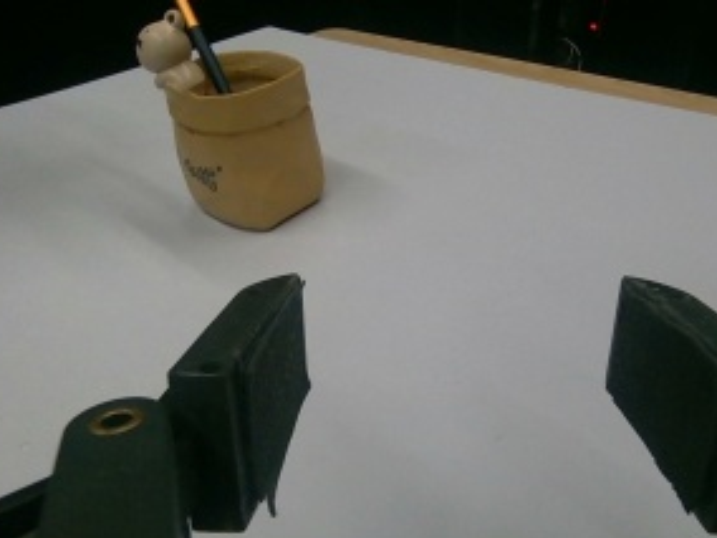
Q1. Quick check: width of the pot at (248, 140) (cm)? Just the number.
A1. 7.5

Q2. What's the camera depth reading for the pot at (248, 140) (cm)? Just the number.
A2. 27.5

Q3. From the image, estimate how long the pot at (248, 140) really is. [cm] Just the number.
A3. 10.7

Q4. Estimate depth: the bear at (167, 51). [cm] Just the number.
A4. 27.3

